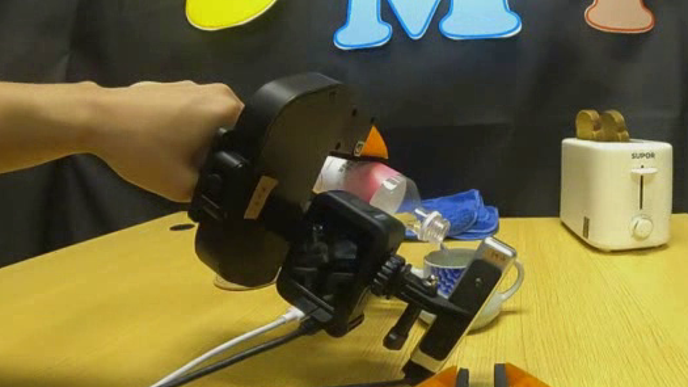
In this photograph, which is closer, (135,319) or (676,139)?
(135,319)

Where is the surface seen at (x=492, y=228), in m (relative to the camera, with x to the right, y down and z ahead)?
(0.234, 0.066, 0.639)

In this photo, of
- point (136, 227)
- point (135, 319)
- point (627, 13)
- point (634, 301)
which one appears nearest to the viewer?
point (634, 301)

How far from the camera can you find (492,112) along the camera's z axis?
70.7cm

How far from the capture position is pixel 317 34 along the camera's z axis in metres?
0.78

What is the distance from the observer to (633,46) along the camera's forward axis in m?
0.60

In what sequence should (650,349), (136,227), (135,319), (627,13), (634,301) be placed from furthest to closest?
1. (136,227)
2. (627,13)
3. (135,319)
4. (634,301)
5. (650,349)

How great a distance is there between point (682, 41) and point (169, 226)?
1152 mm

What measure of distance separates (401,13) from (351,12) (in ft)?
0.32

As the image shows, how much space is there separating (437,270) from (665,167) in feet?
1.18

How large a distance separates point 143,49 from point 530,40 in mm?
875

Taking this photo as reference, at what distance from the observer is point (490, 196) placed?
737 mm

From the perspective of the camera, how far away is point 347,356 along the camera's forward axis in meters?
0.33

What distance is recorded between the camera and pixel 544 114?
0.68 meters

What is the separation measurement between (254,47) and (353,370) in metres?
0.73

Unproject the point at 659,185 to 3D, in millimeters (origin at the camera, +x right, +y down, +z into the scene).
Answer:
(400, -11, 428)

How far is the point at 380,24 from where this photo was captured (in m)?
0.74

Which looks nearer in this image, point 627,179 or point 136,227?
point 627,179

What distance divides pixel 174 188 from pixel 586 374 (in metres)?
0.30

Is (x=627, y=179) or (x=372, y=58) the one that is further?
(x=372, y=58)

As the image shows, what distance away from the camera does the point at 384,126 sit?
2.527ft

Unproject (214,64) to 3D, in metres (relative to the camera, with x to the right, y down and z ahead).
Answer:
(-0.297, -0.302, 0.850)

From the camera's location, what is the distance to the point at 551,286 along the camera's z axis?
0.40 meters
